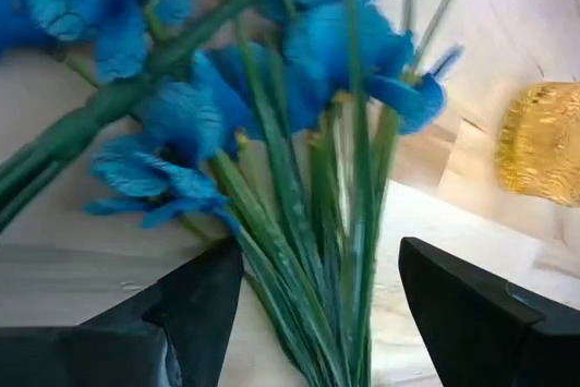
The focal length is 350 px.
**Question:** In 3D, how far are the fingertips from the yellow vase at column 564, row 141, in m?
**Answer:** The gap is 0.13 m.

